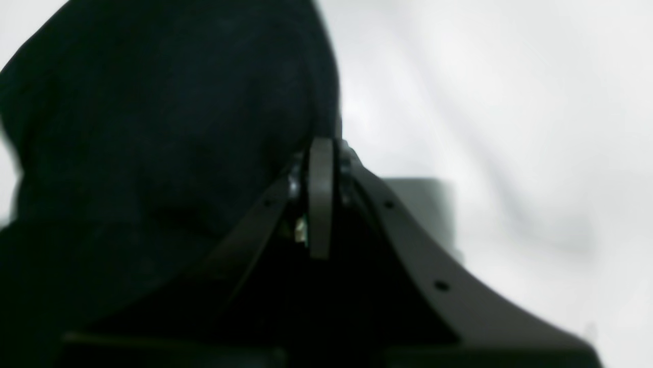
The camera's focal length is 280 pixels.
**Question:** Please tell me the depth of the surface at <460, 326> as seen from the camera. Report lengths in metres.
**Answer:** 0.05 m

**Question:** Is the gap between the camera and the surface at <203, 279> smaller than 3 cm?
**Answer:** no

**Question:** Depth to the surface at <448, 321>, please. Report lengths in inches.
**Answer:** 2 in

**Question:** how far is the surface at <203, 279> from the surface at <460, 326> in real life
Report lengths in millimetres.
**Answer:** 50 mm

